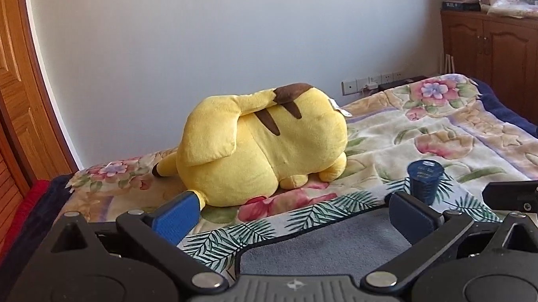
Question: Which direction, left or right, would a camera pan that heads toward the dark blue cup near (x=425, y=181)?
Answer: right

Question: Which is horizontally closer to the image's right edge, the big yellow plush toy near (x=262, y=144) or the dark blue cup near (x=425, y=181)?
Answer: the dark blue cup

